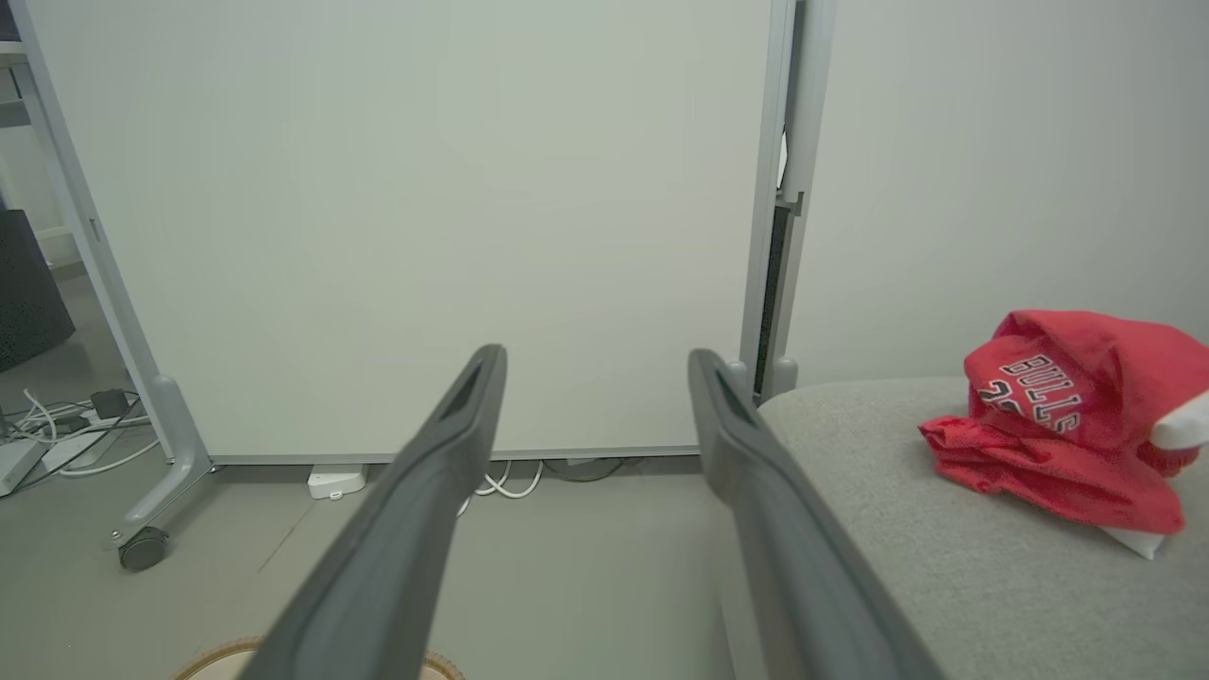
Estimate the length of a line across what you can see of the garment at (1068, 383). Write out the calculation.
Actual size ≈ 12.1 cm
Opposite edges: (1046, 507), (1082, 311)
Apparent size = sqrt((1082 - 1046)^2 + (507 - 311)^2) = 199 px
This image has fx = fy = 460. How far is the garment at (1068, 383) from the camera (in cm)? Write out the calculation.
Distance = focal length * actual size / apparent size = 460 * 12.1 / 199 = 28.0 cm
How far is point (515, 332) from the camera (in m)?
0.714
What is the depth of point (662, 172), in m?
0.620
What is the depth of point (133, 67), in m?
0.563
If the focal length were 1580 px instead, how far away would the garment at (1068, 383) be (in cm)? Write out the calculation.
Distance = focal length * actual size / apparent size = 1580 * 12.1 / 199 = 96.1 cm
